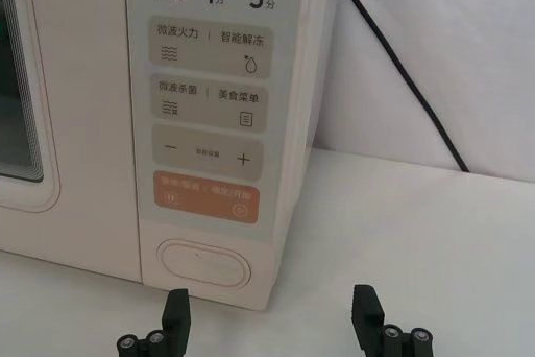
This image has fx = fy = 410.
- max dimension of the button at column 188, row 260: 5.5 centimeters.
